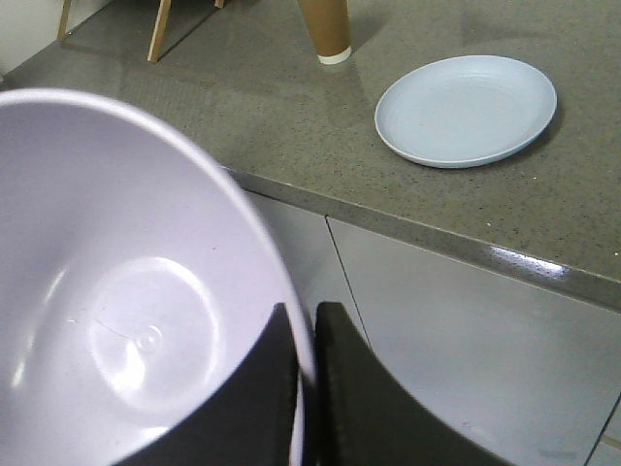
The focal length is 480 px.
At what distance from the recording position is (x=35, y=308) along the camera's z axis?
0.16 meters

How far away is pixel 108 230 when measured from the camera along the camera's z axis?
0.503 ft

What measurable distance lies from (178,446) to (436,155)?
0.57 metres

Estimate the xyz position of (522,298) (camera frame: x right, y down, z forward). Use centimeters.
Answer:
(23.5, 8.3, 54.4)

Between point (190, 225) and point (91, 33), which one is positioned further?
point (91, 33)

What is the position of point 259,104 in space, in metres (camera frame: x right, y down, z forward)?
(-0.091, -0.202, 0.792)

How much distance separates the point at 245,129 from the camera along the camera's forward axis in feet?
2.46

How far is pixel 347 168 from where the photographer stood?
629 mm

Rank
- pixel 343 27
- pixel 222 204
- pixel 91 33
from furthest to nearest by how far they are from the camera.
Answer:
pixel 91 33
pixel 343 27
pixel 222 204

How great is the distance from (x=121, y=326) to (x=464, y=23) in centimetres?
79.7

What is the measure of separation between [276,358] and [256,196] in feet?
2.11

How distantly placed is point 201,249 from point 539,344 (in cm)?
56.6

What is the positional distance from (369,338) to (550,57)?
567mm

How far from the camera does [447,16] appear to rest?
2.690 ft

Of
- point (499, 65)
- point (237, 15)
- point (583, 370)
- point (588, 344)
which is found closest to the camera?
point (588, 344)

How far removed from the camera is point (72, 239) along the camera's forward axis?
15.3 centimetres

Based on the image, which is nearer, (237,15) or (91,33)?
(237,15)

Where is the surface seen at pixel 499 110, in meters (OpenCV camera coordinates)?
(0.238, -0.149, 0.617)

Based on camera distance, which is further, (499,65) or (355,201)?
(499,65)

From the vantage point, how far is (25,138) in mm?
126

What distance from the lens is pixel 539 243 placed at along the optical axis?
19.00 inches

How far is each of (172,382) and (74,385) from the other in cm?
3.2

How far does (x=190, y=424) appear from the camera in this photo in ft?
0.22
